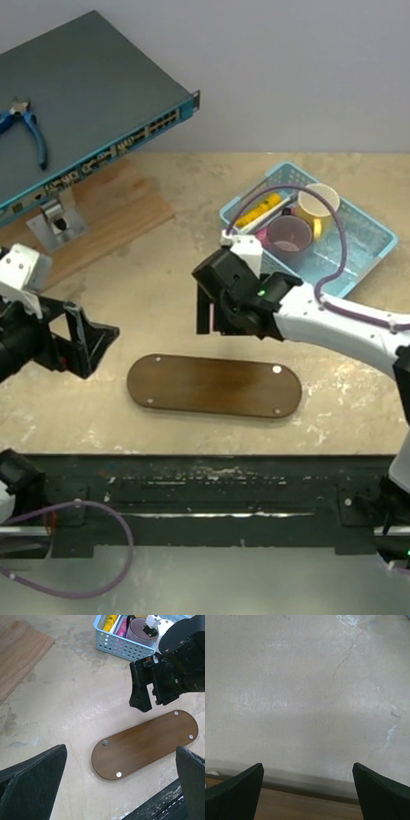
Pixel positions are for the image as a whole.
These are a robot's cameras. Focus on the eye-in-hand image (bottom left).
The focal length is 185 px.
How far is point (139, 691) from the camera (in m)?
0.360
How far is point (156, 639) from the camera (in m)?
0.334
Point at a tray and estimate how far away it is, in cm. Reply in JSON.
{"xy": [146, 743], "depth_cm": 46.4}
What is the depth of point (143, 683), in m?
0.350
